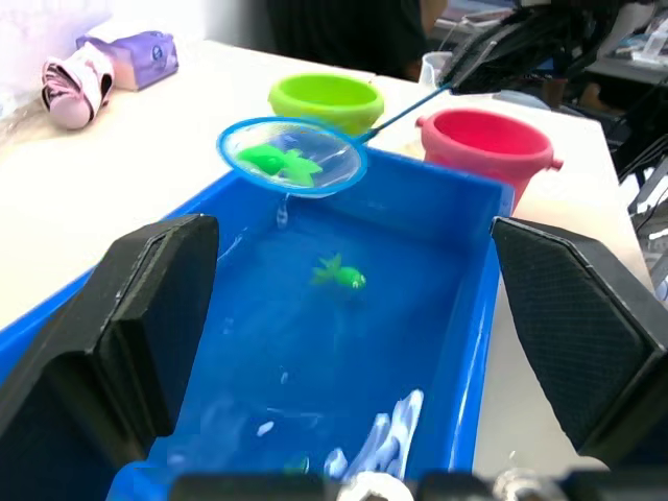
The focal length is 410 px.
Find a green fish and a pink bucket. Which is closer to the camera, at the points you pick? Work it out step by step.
Green fish: at (275, 162), depth ≈ 22.0 cm
Pink bucket: at (470, 148), depth ≈ 30.3 cm
Comparison: 22.0 < 30.3
Answer: green fish
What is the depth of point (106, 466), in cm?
6.2
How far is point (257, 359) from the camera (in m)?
0.239
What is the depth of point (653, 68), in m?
1.004
